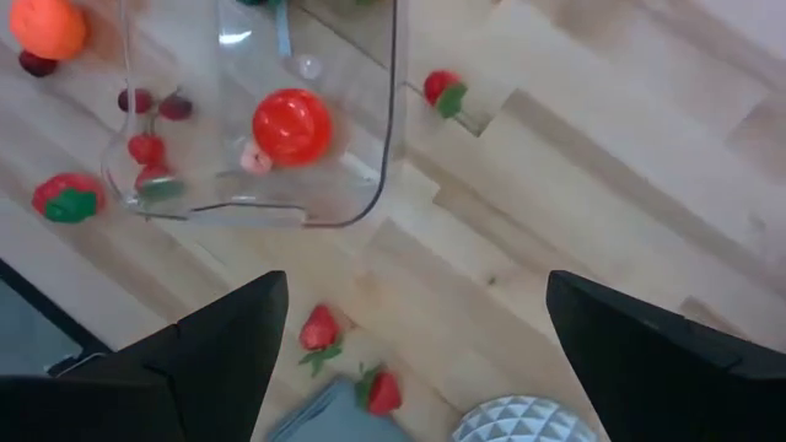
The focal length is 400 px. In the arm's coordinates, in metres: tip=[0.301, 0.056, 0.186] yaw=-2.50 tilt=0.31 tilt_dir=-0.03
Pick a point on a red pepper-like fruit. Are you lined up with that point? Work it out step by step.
Red pepper-like fruit: at (69, 198)
Where the gripper would land: (471, 202)
Gap right in the image: about -0.322 m
Gap up in the image: about -0.003 m
Image right, in the arm's axes = (cos(yaw), sin(yaw)) = (cos(-2.50), sin(-2.50)) = (-0.801, -0.598)
Image up, in the arm's axes = (-sin(yaw), cos(yaw)) = (0.598, -0.801)
Move = gap right * image right + gap up * image up = -0.322 * (-0.801, -0.598) + (-0.003) * (0.598, -0.801) = (0.256, 0.195) m
Target = tip + move = (0.301, 0.056) + (0.256, 0.195) = (0.557, 0.251) m
Length of the move = sqrt(0.256^2 + 0.195^2) = 0.322 m
Lined up (within 0.02 m)? 0.322 >= 0.02, so no
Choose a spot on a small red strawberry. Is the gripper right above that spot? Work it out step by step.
Small red strawberry: at (443, 86)
Where the gripper would land: (471, 202)
Gap right in the image: about -0.021 m
Gap up in the image: about 0.081 m
Image right, in the arm's axes = (cos(yaw), sin(yaw)) = (cos(-2.50), sin(-2.50)) = (-0.801, -0.598)
Image up, in the arm's axes = (-sin(yaw), cos(yaw)) = (0.598, -0.801)
Move = gap right * image right + gap up * image up = -0.021 * (-0.801, -0.598) + 0.081 * (0.598, -0.801) = (0.065, -0.052) m
Target = tip + move = (0.301, 0.056) + (0.065, -0.052) = (0.366, 0.004) m
Length of the move = sqrt(0.065^2 + (-0.052)^2) = 0.083 m
Lined up (within 0.02 m)? 0.083 >= 0.02, so no
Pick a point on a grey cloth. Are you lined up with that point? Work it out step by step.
Grey cloth: at (332, 421)
Where the gripper would land: (471, 202)
Gap right in the image: about -0.102 m
Gap up in the image: about -0.181 m
Image right, in the arm's axes = (cos(yaw), sin(yaw)) = (cos(-2.50), sin(-2.50)) = (-0.801, -0.598)
Image up, in the arm's axes = (-sin(yaw), cos(yaw)) = (0.598, -0.801)
Move = gap right * image right + gap up * image up = -0.102 * (-0.801, -0.598) + (-0.181) * (0.598, -0.801) = (-0.027, 0.206) m
Target = tip + move = (0.301, 0.056) + (-0.027, 0.206) = (0.274, 0.262) m
Length of the move = sqrt((-0.027)^2 + 0.206^2) = 0.208 m
Lined up (within 0.02 m)? 0.208 >= 0.02, so no
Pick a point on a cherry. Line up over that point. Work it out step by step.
Cherry: at (39, 66)
Where the gripper would land: (471, 202)
Gap right in the image: about -0.364 m
Gap up in the image: about 0.106 m
Image right, in the arm's axes = (cos(yaw), sin(yaw)) = (cos(-2.50), sin(-2.50)) = (-0.801, -0.598)
Image up, in the arm's axes = (-sin(yaw), cos(yaw)) = (0.598, -0.801)
Move = gap right * image right + gap up * image up = -0.364 * (-0.801, -0.598) + 0.106 * (0.598, -0.801) = (0.355, 0.133) m
Target = tip + move = (0.301, 0.056) + (0.355, 0.133) = (0.656, 0.189) m
Length of the move = sqrt(0.355^2 + 0.133^2) = 0.379 m
Lined up to begin with (within 0.02 m)? 0.379 >= 0.02, so no
